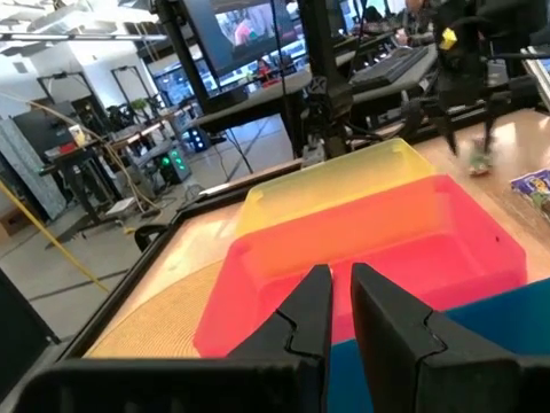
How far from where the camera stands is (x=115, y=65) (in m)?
5.19

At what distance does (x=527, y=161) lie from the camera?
1.611 ft

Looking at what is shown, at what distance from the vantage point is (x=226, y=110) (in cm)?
130.6

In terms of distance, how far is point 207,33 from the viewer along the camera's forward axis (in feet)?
3.89

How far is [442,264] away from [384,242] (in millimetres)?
82

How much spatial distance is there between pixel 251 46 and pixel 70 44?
4.77 meters

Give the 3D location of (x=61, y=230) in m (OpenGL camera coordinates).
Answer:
(-2.521, -0.281, -4.570)

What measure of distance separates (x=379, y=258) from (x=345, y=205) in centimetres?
7.4

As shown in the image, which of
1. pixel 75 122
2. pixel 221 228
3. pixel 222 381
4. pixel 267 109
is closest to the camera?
pixel 222 381

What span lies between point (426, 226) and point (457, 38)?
0.25m

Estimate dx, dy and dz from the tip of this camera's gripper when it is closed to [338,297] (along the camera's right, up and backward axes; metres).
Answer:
(0.050, -0.077, -0.282)

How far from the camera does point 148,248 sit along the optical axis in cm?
72.6

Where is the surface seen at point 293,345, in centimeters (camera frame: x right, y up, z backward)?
(0.3, -2.3, -6.1)

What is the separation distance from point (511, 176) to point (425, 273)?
22.0 centimetres

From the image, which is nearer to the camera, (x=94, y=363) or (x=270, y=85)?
(x=94, y=363)

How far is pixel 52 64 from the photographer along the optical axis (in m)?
5.00

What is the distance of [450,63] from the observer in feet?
1.56

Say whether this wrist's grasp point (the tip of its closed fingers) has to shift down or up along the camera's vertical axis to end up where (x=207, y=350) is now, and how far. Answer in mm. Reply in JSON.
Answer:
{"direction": "down", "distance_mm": 95}

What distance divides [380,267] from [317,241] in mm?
82

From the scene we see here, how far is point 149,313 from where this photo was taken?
52.8cm

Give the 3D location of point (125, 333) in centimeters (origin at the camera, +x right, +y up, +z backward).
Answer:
(-19.8, -16.9, -50.5)

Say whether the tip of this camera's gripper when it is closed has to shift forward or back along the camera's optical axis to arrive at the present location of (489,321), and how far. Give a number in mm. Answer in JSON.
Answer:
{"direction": "forward", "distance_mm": 117}

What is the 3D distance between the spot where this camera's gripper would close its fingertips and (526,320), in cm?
18.7

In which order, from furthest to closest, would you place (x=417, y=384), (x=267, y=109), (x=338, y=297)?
(x=267, y=109) > (x=338, y=297) > (x=417, y=384)

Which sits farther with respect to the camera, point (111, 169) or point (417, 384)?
point (111, 169)

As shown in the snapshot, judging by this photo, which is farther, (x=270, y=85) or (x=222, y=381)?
(x=270, y=85)

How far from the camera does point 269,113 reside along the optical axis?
1.25 m
